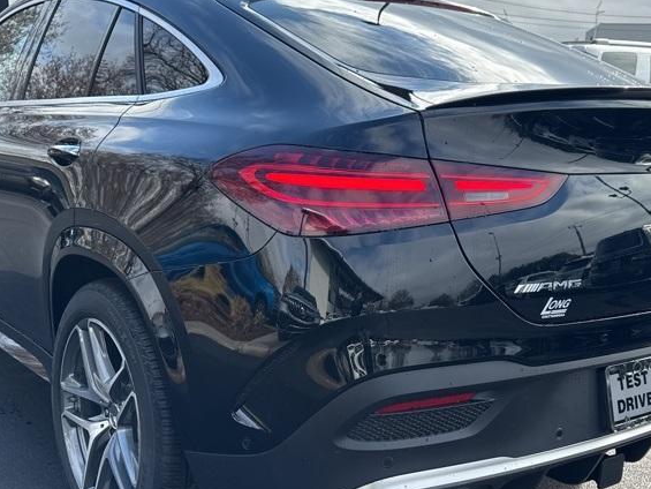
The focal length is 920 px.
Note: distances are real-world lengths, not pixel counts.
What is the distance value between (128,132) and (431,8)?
4.34 ft

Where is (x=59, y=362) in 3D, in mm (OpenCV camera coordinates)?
(-926, 411, 3193)

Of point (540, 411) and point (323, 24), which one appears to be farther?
point (323, 24)

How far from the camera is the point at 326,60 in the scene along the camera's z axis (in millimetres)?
2570

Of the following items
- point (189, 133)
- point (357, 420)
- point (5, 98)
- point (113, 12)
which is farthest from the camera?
point (5, 98)

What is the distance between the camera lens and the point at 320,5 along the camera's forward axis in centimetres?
310

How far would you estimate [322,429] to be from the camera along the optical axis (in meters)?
2.22

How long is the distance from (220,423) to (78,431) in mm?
958

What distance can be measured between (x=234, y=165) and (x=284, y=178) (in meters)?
0.18

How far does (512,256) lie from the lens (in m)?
2.28

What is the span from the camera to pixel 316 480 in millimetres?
2259

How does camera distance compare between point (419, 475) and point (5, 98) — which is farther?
point (5, 98)

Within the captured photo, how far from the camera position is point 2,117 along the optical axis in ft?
12.4

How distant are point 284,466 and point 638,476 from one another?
201 centimetres

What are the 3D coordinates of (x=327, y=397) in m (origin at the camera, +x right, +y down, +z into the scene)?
(0.01, 0.37, 2.20)

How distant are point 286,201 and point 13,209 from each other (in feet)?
5.64

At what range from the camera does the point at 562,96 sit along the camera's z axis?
2.43m

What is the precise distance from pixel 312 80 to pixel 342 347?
2.45 ft

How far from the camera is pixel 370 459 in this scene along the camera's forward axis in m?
2.23

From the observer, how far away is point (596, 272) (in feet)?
7.88

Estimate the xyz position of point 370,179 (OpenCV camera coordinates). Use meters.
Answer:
(0.11, -0.15, 2.22)

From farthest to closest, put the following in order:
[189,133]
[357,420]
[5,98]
[5,98] → [189,133] → [357,420]
